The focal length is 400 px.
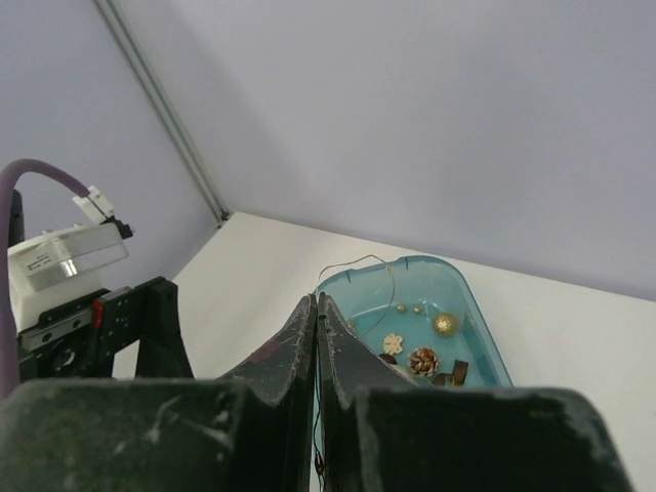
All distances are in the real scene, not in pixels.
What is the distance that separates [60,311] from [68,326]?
0.011 meters

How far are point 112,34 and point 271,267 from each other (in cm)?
53.7

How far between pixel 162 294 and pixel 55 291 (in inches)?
2.92

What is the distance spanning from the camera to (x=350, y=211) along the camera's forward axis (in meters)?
0.816

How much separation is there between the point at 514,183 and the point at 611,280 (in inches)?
8.83

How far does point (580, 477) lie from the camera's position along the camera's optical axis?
3.0 centimetres

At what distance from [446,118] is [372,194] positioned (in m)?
0.215

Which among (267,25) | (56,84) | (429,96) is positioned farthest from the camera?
(56,84)

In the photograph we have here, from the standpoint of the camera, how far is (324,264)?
0.815m

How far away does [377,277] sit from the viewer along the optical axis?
67.8 cm

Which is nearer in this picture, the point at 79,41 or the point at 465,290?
the point at 465,290

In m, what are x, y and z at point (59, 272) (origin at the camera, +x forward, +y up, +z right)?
(0.222, -0.013, -0.150)

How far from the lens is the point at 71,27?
69.0cm

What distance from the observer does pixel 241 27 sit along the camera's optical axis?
24.88 inches

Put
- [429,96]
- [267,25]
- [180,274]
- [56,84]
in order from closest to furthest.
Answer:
[429,96] → [267,25] → [56,84] → [180,274]

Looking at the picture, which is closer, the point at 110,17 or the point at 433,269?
the point at 433,269

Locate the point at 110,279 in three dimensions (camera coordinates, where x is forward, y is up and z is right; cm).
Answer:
(84.7, -6.4, -46.2)

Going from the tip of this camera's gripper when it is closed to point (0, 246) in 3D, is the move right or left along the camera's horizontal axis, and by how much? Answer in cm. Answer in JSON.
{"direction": "left", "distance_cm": 18.0}

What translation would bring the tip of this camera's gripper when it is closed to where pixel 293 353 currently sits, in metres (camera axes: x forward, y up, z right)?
(-0.058, -0.003, -0.004)

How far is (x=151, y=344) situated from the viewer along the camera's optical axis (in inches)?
12.37

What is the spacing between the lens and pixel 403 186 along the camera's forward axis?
69.8 centimetres

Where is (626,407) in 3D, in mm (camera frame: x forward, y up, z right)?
(510, -203, 384)

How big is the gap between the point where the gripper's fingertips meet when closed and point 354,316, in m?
0.561

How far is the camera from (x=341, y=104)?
643mm

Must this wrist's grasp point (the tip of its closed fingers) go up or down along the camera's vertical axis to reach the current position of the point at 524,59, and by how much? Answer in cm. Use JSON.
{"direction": "up", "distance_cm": 24.4}

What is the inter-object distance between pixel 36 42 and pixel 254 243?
52.3 cm

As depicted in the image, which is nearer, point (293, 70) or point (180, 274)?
point (293, 70)
